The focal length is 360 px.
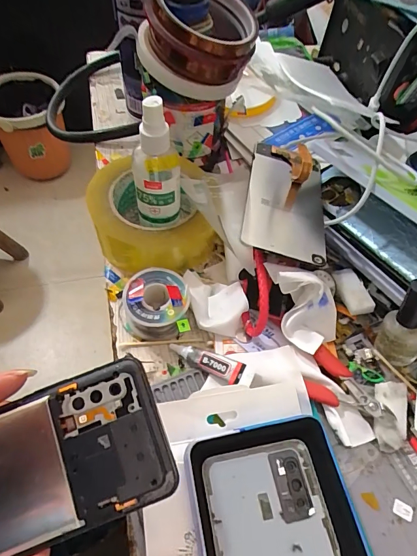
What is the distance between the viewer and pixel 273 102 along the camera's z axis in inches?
17.15

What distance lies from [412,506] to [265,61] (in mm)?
522

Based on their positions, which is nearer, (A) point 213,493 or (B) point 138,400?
(B) point 138,400

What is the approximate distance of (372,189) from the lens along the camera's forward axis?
0.294m

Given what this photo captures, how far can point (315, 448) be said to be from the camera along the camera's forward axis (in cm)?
24.9

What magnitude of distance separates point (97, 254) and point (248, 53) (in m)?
0.949

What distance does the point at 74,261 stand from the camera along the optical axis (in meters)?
1.205

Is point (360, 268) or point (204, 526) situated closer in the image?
point (204, 526)

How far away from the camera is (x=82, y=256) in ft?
3.946

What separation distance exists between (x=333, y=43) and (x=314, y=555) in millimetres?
617

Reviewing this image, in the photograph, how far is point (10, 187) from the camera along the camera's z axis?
4.768ft

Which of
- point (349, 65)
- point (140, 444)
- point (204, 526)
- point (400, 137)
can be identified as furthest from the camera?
point (349, 65)

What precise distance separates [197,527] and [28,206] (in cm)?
130.9

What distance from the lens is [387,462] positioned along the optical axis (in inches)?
10.45

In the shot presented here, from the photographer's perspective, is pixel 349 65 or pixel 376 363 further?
pixel 349 65

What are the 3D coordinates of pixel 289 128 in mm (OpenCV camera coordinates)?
(96, -175, 428)

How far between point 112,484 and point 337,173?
340mm

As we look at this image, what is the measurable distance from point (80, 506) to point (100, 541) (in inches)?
27.26

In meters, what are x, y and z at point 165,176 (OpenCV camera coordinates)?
(-0.034, -0.081, 0.290)

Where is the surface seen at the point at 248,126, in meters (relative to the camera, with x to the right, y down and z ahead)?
(0.048, -0.180, 0.432)

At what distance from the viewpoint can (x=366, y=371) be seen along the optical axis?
299 mm

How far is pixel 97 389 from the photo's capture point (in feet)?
0.660

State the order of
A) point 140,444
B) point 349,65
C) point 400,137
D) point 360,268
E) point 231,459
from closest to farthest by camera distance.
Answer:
1. point 140,444
2. point 231,459
3. point 360,268
4. point 400,137
5. point 349,65
